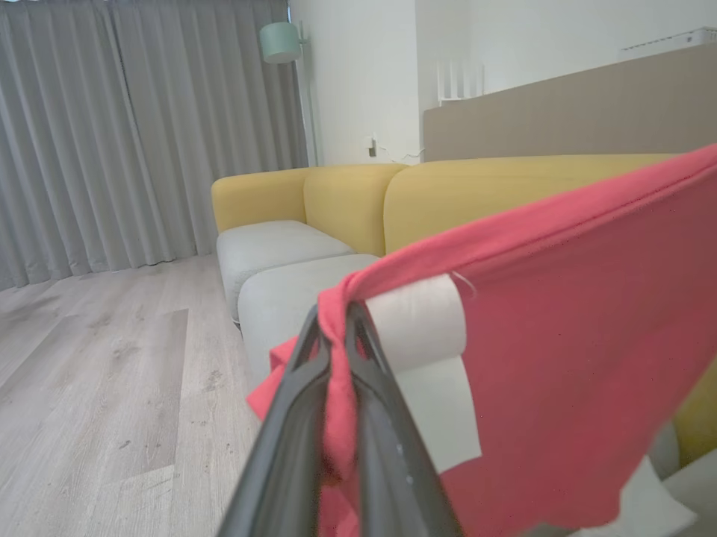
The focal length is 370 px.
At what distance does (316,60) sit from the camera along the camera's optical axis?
2.69 m

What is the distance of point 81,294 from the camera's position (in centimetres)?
238.5

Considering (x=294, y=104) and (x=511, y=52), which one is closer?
(x=511, y=52)

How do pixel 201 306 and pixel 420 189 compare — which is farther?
pixel 201 306

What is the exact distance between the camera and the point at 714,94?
2.444 feet

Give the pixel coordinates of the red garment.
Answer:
[603, 335]

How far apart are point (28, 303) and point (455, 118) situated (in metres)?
2.87

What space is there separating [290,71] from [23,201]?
2.38 metres

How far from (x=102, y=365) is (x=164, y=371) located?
32.7cm

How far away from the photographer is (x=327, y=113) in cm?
270.7

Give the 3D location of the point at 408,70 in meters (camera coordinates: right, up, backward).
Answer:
(0.220, 0.875, -1.659)

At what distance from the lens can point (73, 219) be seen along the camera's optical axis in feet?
9.02

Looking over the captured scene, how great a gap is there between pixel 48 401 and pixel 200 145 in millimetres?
2357

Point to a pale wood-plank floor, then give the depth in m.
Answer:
(43, 388), 1.290 m

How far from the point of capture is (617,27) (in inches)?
42.15

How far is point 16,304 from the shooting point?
2.27 m

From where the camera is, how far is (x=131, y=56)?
8.745 ft

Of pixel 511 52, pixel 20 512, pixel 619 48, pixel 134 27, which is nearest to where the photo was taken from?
pixel 20 512

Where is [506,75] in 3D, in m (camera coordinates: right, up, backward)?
(0.572, 0.747, -1.469)
